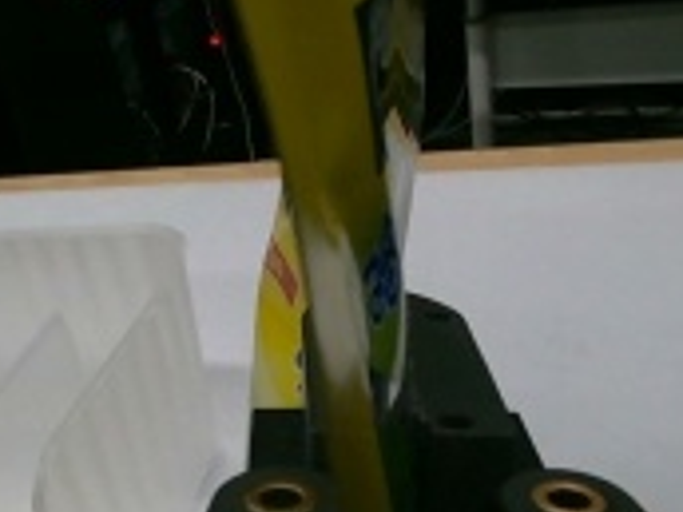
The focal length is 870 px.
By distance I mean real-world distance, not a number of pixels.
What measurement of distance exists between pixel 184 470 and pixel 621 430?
159 millimetres

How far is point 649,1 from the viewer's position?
1.657 metres

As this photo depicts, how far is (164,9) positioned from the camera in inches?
78.49

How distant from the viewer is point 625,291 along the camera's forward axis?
1.262 feet

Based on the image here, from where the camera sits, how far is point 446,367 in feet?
0.303

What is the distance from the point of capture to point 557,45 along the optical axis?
168.3cm

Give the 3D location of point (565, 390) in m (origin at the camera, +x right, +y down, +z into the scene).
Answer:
(0.086, 0.052, 0.334)

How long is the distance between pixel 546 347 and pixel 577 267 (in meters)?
0.064

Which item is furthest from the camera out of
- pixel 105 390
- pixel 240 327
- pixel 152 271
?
pixel 240 327

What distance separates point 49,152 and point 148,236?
153.3 centimetres

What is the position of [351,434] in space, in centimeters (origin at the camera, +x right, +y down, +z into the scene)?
(0.1, 1.5, 7.0)

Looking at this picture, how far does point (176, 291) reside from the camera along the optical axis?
0.986 ft

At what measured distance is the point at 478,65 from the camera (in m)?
1.695

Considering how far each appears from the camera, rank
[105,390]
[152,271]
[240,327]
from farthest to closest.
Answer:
[240,327] → [152,271] → [105,390]

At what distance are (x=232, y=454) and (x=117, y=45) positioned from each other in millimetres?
1566

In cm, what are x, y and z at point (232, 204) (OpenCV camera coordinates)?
(-6.6, -3.0, 52.2)

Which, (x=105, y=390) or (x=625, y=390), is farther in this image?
(x=625, y=390)

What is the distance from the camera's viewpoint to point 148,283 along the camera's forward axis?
0.315 meters

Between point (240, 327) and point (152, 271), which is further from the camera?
point (240, 327)

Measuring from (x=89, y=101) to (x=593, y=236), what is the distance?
1.458 m

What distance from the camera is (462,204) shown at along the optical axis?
478 mm

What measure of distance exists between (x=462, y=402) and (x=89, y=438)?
186 mm
